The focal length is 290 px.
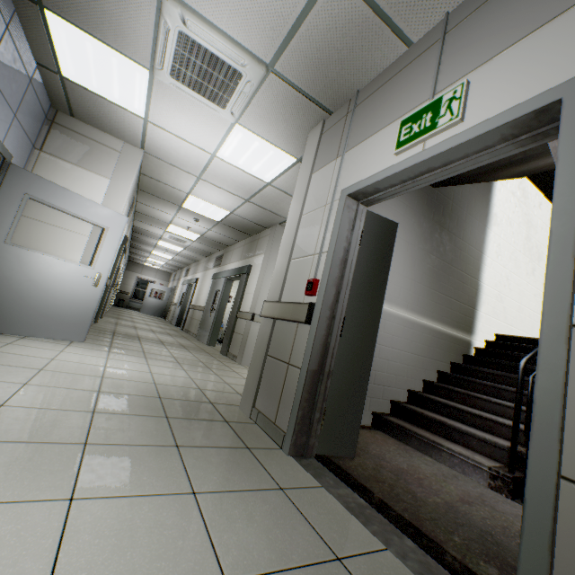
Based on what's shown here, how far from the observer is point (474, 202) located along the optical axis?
16.2 ft

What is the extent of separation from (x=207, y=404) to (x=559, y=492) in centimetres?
258

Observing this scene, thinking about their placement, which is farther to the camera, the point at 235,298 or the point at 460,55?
the point at 235,298

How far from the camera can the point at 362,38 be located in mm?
2328

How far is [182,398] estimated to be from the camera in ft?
9.34

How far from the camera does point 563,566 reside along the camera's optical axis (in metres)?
0.88

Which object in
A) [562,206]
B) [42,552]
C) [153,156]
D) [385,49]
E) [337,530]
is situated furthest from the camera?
[153,156]

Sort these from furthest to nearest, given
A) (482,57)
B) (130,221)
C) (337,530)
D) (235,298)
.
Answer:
1. (130,221)
2. (235,298)
3. (482,57)
4. (337,530)

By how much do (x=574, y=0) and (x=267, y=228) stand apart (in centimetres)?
619

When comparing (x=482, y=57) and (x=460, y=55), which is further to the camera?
(x=460, y=55)

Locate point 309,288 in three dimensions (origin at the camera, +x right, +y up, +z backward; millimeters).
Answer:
(188, -12, -2461)

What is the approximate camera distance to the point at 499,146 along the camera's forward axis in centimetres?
155

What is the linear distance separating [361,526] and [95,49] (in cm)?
476

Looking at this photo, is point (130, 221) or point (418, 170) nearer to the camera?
point (418, 170)

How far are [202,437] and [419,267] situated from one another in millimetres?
3546

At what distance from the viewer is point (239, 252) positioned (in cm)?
871

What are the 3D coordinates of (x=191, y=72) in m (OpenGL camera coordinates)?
(-1.00, 2.24, -3.00)

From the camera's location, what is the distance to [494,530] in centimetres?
175

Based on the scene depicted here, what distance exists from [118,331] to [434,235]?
6.81 m

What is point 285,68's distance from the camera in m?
2.76

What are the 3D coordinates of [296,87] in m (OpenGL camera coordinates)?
(0.10, 2.05, -2.95)

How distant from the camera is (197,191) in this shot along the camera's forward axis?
19.8 feet

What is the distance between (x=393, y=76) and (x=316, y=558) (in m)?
3.19
